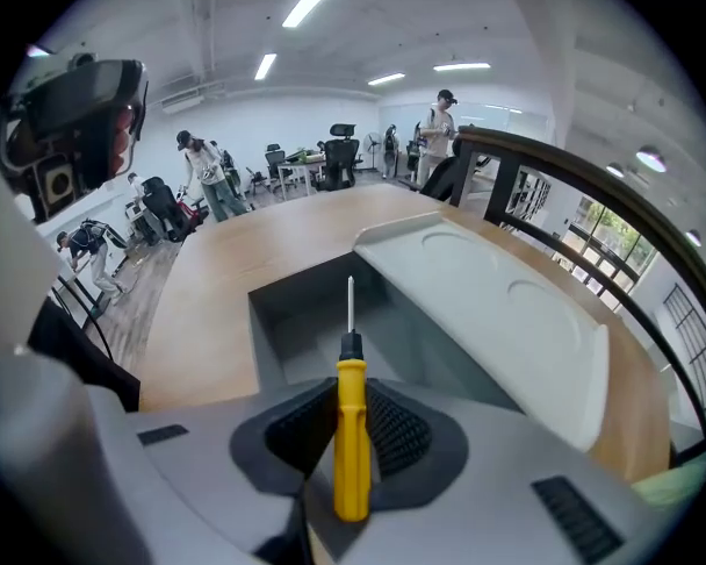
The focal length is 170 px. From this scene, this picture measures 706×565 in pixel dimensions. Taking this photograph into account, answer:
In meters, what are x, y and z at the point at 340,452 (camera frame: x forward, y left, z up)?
(0.075, 0.007, -0.098)

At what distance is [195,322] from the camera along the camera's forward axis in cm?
19.2

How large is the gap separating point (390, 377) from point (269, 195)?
15.353ft

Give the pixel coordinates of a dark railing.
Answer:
(569, 181)

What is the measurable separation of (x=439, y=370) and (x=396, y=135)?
6.202 metres

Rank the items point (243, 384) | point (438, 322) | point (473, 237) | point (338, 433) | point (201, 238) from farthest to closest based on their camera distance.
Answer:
point (201, 238)
point (473, 237)
point (243, 384)
point (438, 322)
point (338, 433)

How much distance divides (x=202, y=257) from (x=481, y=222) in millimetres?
719

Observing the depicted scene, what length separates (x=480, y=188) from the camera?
625 mm

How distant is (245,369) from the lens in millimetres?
151

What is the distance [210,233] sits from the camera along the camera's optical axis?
0.428 m

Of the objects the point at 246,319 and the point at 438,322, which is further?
the point at 246,319

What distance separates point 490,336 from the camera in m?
0.096

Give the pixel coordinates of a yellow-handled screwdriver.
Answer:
[350, 437]

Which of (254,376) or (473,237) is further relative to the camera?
(473,237)

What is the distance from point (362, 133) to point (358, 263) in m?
6.139

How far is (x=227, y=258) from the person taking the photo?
0.311 meters

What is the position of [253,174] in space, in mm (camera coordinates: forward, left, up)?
(3583, 2398, 2648)

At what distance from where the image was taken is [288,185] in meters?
4.160

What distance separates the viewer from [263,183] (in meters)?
3.852

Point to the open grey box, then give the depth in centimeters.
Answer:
(315, 320), 18.7 centimeters
